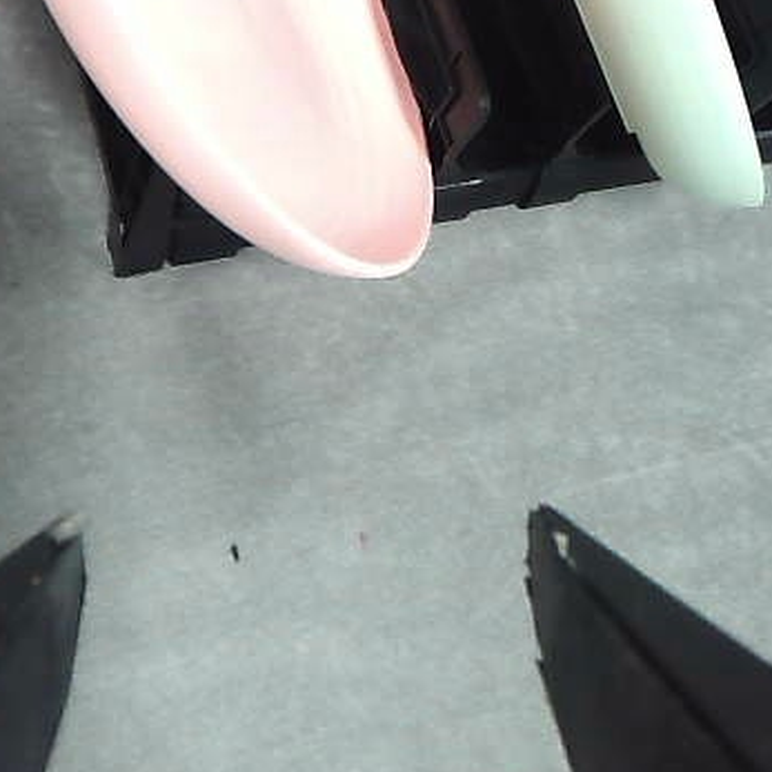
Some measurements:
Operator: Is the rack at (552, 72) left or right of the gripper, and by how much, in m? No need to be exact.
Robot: right by 0.08 m
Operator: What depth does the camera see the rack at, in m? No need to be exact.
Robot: around 0.36 m
